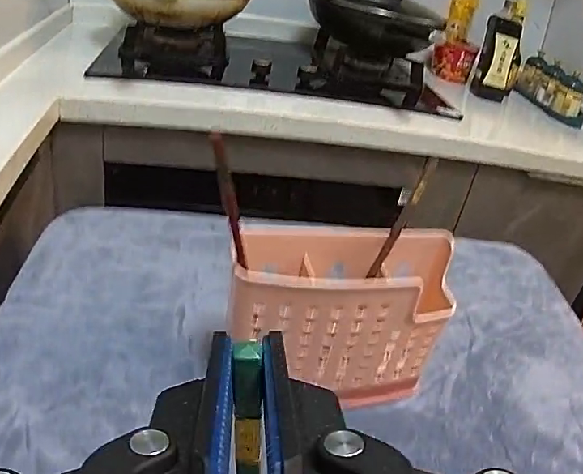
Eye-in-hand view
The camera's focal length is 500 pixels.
(1) Is the spot at pixel x=305, y=319 more distant from the camera than 70 centimeters? Yes or no?
Solution: no
(2) Is the gap between the camera and the spot at pixel x=206, y=334 smaller than 30 centimeters? Yes or no?
Solution: no
(3) Of the spot at pixel x=70, y=330 and the spot at pixel x=42, y=202, which lies nearer to the camera? Answer in a sentence.
Solution: Comparing the spot at pixel x=70, y=330 and the spot at pixel x=42, y=202, the smaller distance from the camera belongs to the spot at pixel x=70, y=330.
(4) What's the range from the camera to the spot at pixel x=198, y=330? (Unit: cm) Answer in a sentence.
Solution: Judging by eye, the spot at pixel x=198, y=330 is 47.6 centimeters from the camera.
(5) Tell me how far into the scene the spot at pixel x=400, y=319 sits, measured from the camera. (Unit: cm) Answer in a sentence.
Solution: The camera's distance to the spot at pixel x=400, y=319 comes out to 37.9 centimeters.
(6) Are the camera and the spot at pixel x=86, y=424 more than 88 centimeters apart? Yes or no?
Solution: no
(7) Kindly provide the distance between the spot at pixel x=70, y=330 and the spot at pixel x=42, y=202. (Unit: cm) Answer in a sentence.
Solution: distance from the spot at pixel x=70, y=330 to the spot at pixel x=42, y=202 is roughly 39.2 centimeters
